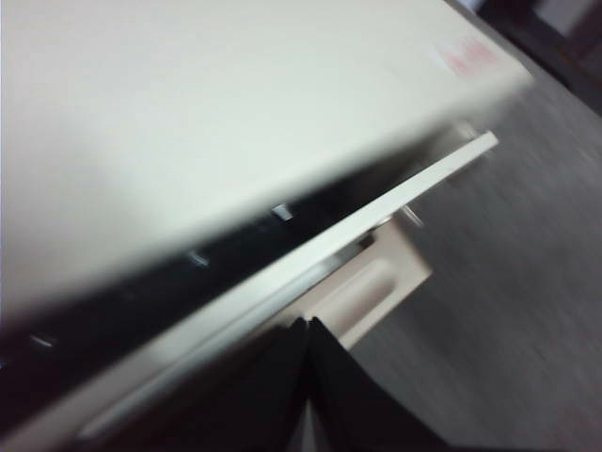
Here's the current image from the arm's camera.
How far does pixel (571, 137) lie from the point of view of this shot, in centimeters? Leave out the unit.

64

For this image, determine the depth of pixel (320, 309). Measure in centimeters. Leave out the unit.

17

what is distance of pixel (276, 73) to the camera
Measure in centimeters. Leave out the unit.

15

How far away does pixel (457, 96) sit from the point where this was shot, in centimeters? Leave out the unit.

19

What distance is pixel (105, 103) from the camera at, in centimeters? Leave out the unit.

12

